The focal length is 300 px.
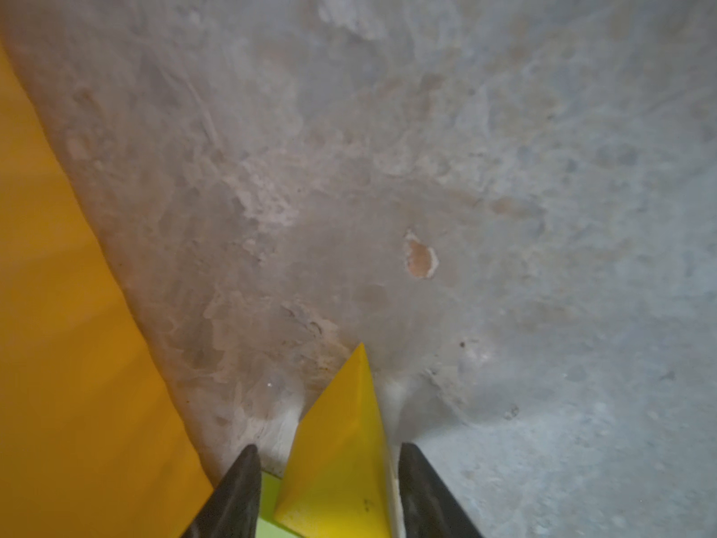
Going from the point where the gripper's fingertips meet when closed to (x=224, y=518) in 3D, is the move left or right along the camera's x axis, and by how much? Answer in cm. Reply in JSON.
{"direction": "left", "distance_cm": 2.0}

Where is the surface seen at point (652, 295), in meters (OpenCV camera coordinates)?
(0.070, 0.006, 0.080)

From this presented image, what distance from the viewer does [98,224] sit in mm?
80

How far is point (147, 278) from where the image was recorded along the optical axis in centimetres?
8.6

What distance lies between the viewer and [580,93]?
66 mm

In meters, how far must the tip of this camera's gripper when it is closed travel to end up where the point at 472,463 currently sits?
0.05

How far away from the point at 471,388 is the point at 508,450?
0.03 metres

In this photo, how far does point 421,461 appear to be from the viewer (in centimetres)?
8.3

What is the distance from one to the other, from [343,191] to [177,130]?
0.04m

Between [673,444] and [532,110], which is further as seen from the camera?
[673,444]

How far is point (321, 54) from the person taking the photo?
6.5cm

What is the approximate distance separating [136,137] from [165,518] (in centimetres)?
10.4

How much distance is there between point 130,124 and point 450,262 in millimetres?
86

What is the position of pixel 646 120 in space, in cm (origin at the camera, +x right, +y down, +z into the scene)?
(5.7, -2.7, 6.8)

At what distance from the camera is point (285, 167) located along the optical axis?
0.241ft

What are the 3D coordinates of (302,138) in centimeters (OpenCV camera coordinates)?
(-1.3, -2.8, 7.1)

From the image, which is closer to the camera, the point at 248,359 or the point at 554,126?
the point at 554,126

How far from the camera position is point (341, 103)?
0.07 meters

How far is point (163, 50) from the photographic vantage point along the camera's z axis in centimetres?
6.6

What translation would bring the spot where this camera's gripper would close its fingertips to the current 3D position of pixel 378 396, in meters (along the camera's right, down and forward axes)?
(0.015, -0.017, 0.003)

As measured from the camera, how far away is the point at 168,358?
0.313 feet

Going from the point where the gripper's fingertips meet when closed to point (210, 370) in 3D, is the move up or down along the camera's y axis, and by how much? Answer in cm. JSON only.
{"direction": "up", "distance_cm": 2.3}

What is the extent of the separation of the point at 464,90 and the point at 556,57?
1.7 centimetres

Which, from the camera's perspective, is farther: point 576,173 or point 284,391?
point 284,391
